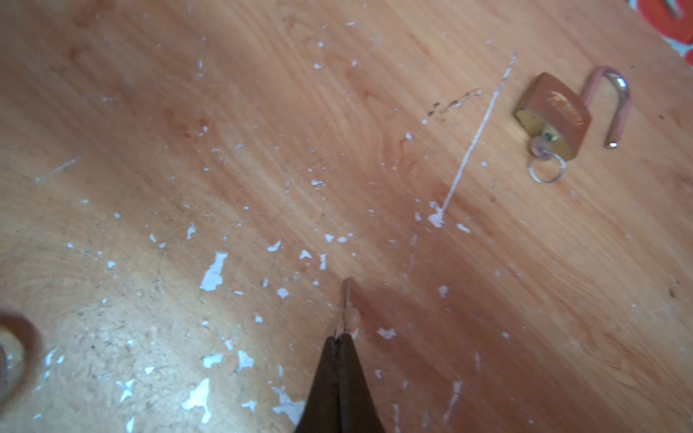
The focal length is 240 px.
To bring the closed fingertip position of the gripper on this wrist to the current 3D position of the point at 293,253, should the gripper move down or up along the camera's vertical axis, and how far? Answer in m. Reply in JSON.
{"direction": "up", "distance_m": 0.026}

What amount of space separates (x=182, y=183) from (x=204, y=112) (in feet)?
0.143

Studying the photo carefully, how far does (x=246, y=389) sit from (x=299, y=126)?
142 millimetres

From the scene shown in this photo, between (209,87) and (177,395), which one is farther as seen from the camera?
(209,87)

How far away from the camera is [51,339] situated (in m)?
0.111

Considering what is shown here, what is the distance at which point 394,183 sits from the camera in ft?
0.543

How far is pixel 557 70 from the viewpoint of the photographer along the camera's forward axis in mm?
227

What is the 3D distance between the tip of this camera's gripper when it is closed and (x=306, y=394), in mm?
55

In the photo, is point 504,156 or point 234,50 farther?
point 504,156

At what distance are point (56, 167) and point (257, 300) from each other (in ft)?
0.403

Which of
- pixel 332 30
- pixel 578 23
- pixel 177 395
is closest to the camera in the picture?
pixel 177 395

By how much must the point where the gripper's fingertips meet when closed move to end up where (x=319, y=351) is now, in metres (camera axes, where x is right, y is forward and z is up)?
(-0.009, 0.039, -0.023)

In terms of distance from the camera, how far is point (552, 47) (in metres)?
0.233

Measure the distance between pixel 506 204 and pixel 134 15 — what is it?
11.00 inches

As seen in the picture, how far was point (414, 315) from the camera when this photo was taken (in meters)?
0.149

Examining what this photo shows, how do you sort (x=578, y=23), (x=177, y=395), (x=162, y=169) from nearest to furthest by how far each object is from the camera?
(x=177, y=395) → (x=162, y=169) → (x=578, y=23)

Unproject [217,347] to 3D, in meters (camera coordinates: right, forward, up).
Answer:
(-0.062, 0.124, -0.066)

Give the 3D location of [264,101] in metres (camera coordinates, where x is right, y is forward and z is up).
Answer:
(-0.048, 0.158, 0.065)

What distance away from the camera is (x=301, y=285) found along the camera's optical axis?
0.139 meters

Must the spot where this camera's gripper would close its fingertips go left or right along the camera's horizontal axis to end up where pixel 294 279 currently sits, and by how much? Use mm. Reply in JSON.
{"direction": "left", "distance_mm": 24}

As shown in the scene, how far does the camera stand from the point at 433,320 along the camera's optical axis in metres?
0.151

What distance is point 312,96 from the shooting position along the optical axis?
0.547ft

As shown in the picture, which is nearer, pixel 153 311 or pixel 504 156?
pixel 153 311

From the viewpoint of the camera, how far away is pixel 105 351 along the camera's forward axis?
0.375 ft

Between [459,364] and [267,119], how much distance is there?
0.186 metres

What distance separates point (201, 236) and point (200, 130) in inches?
2.38

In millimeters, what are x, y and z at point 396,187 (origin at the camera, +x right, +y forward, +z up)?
(39, 165, 14)
